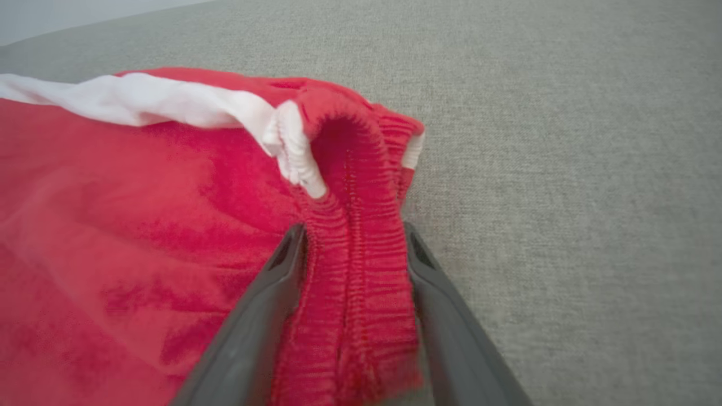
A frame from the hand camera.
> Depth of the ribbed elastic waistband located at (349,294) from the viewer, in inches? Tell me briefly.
The depth of the ribbed elastic waistband located at (349,294) is 3.7 inches.
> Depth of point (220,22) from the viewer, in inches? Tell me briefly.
The depth of point (220,22) is 9.0 inches.
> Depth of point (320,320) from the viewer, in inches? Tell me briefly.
The depth of point (320,320) is 3.5 inches.
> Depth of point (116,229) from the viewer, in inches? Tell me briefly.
The depth of point (116,229) is 4.7 inches.
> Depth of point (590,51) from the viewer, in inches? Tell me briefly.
The depth of point (590,51) is 5.6 inches.
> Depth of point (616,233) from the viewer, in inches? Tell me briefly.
The depth of point (616,233) is 3.8 inches.
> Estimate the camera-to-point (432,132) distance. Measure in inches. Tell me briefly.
In this image, the depth of point (432,132) is roughly 5.1 inches.
